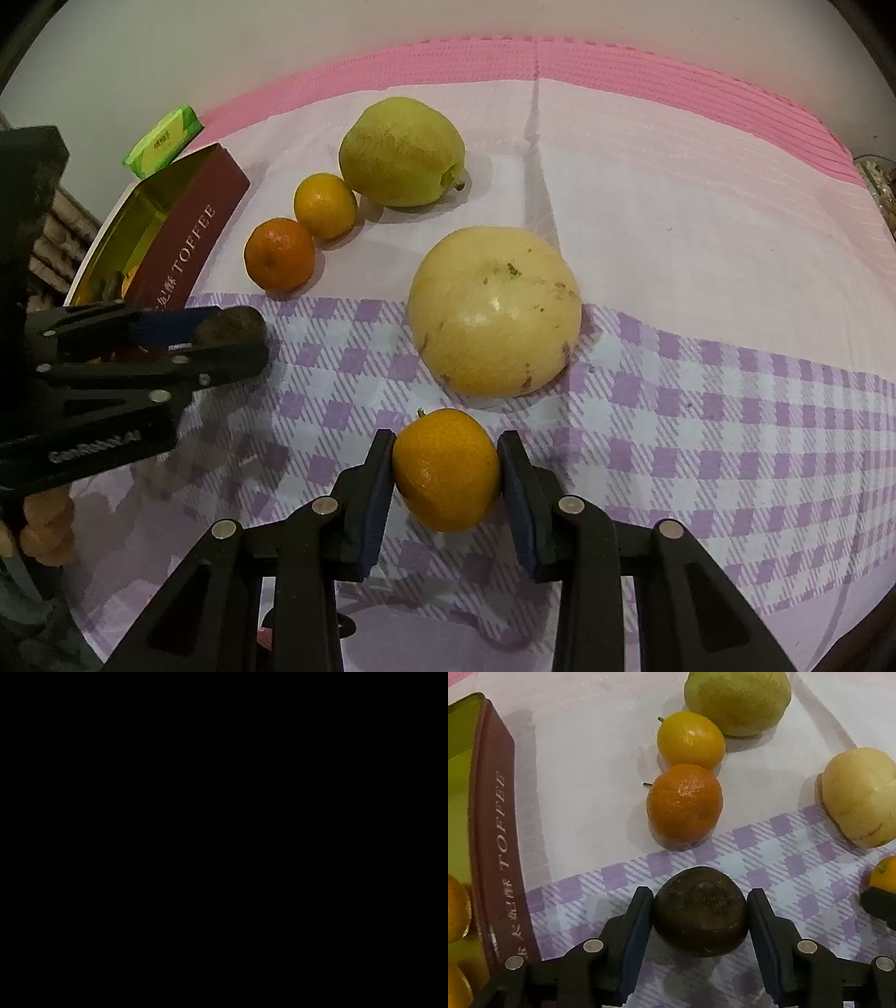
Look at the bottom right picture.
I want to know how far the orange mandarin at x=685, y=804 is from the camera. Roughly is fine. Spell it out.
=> twelve centimetres
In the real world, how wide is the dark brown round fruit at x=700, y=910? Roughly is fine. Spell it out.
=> four centimetres
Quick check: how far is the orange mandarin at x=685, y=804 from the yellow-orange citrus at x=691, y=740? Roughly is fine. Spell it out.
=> four centimetres
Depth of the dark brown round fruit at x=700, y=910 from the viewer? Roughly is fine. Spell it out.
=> nine centimetres
